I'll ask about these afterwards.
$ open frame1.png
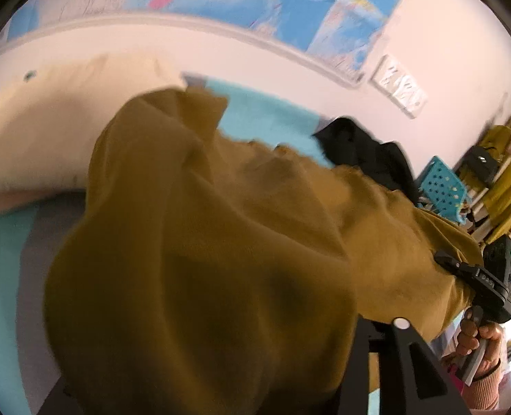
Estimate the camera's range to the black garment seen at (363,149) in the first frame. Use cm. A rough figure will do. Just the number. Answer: 36
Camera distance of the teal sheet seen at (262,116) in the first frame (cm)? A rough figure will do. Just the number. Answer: 35
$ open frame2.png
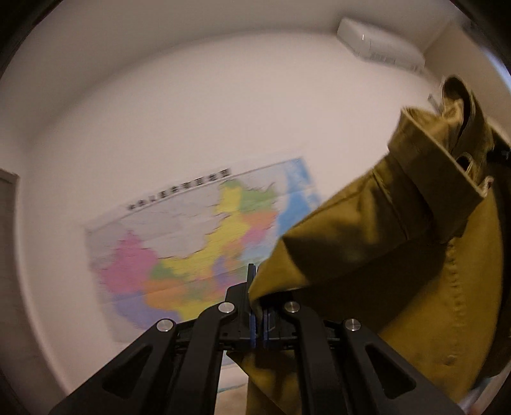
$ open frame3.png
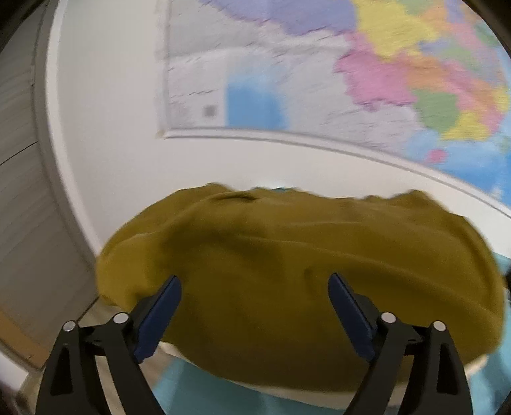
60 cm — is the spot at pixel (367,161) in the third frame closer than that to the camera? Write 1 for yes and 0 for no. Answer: 1
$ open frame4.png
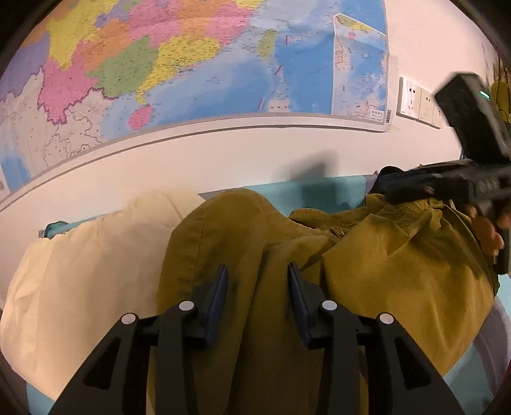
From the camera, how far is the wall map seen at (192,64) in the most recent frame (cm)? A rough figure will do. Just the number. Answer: 17
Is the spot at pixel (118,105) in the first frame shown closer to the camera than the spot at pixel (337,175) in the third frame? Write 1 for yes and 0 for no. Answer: 1
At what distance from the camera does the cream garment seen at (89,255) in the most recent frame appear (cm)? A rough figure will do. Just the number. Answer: 13
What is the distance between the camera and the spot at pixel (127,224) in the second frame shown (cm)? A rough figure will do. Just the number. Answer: 62
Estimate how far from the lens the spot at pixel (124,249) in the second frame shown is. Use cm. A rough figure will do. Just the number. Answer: 59
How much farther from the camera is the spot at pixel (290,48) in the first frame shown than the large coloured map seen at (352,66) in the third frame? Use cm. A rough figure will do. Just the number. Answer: 7
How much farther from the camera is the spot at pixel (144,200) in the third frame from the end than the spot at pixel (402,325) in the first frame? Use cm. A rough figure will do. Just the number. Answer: 59
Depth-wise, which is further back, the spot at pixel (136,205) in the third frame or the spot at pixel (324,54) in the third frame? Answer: spot at pixel (136,205) in the third frame
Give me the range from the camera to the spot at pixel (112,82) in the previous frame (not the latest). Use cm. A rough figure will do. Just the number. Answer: 34
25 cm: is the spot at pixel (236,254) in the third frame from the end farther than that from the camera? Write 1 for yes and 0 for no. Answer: 1
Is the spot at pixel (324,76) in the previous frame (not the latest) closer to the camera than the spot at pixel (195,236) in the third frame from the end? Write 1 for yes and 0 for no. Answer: 1
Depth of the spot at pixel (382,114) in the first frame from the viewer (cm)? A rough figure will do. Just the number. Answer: 42
